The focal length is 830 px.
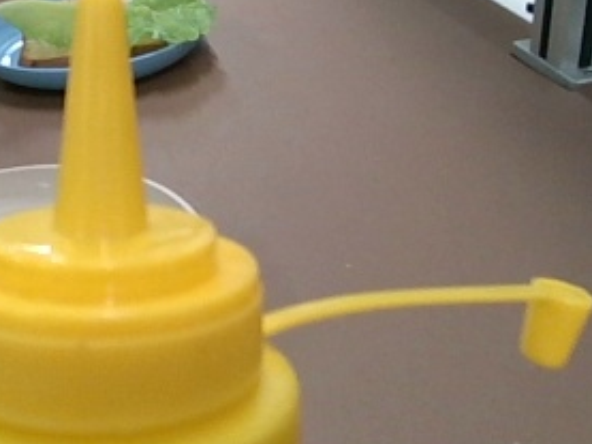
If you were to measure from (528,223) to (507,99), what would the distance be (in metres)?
0.148

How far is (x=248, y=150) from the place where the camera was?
51.7 centimetres

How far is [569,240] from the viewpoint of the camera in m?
0.434

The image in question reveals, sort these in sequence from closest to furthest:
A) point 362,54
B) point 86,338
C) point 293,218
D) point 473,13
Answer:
point 86,338 → point 293,218 → point 362,54 → point 473,13

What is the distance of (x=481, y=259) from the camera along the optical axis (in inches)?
16.55

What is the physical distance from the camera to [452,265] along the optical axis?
0.417 metres

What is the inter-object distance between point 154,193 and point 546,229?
0.656 feet

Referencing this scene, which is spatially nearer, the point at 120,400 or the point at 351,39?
the point at 120,400

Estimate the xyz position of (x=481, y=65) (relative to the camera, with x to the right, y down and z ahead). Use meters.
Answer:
(0.134, -0.116, 0.618)

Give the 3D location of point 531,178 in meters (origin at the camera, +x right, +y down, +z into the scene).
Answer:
(0.130, -0.026, 0.483)

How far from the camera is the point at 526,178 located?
0.483m

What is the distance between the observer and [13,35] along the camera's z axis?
0.653 meters

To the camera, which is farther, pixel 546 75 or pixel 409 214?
pixel 546 75

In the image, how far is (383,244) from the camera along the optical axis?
16.98 inches

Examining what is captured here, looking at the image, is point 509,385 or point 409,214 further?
point 409,214

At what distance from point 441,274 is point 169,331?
335mm

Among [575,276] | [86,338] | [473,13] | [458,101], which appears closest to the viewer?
[86,338]

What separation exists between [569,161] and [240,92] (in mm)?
224

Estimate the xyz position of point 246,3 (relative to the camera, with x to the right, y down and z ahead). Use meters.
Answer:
(-0.045, -0.204, 0.757)

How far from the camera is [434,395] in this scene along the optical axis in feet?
1.136

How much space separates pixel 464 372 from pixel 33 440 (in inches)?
11.42

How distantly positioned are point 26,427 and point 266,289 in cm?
31.7

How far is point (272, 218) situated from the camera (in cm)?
45.4
